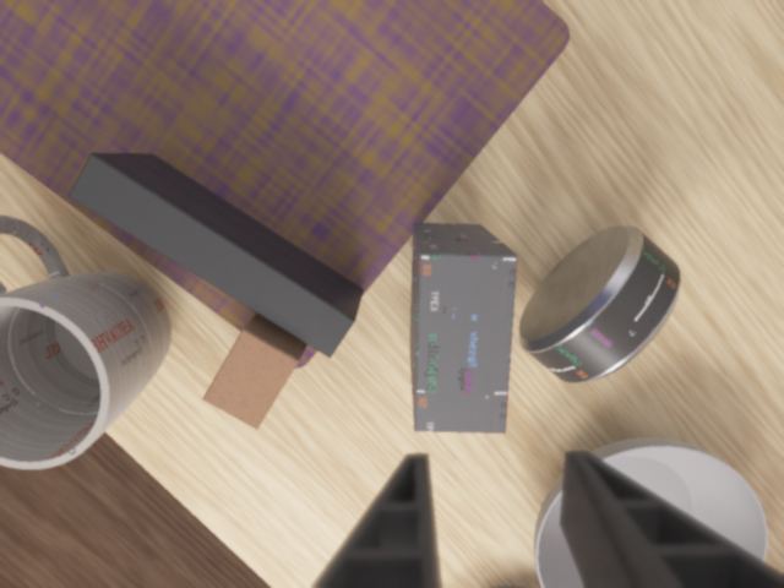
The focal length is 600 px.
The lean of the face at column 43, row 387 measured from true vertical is 5°.
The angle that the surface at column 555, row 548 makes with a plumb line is 52°.
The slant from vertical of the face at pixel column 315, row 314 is 90°.
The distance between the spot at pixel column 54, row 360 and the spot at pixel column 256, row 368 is 15.4 cm.
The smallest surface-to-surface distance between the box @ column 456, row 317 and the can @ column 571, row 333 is 1.9 cm.
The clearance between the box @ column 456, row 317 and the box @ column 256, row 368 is 5.4 cm.
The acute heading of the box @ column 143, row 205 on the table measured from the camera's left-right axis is 33°.
